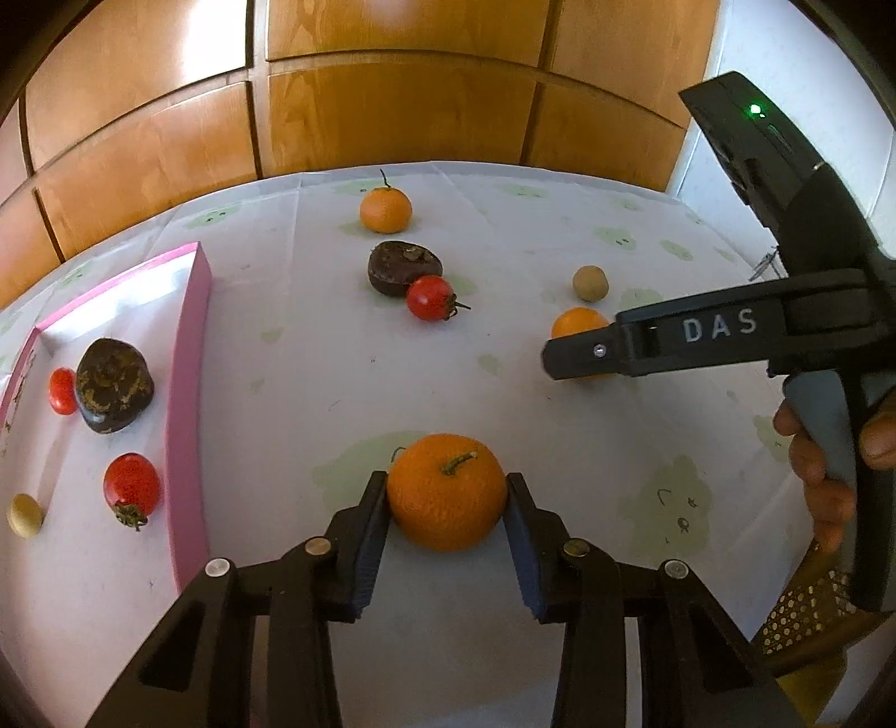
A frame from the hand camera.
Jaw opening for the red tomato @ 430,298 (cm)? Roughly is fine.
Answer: 3 centimetres
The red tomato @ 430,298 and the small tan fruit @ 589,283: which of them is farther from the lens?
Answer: the small tan fruit
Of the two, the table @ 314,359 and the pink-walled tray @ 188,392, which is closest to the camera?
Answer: the pink-walled tray
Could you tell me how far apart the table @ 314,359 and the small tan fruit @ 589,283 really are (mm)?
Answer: 181 millimetres
